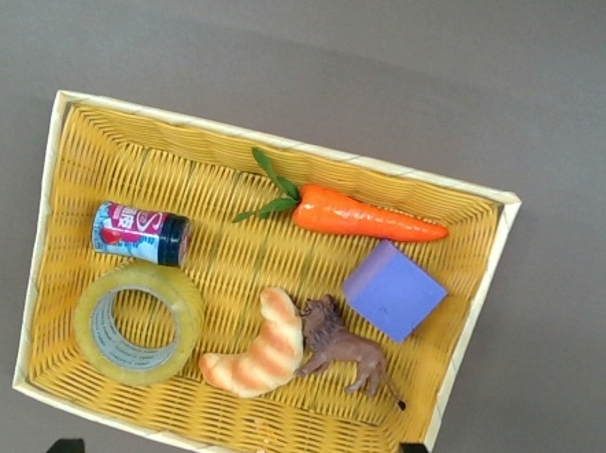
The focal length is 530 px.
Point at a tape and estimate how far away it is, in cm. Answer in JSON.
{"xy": [130, 363], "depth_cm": 50.0}
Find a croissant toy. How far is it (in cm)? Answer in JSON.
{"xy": [252, 372], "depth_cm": 49.7}
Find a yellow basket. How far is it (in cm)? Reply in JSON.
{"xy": [146, 158], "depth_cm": 49.6}
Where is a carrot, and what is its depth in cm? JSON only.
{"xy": [322, 211], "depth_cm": 46.6}
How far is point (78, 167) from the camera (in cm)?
46.8
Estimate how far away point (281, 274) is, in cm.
51.2
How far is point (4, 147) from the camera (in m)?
0.507
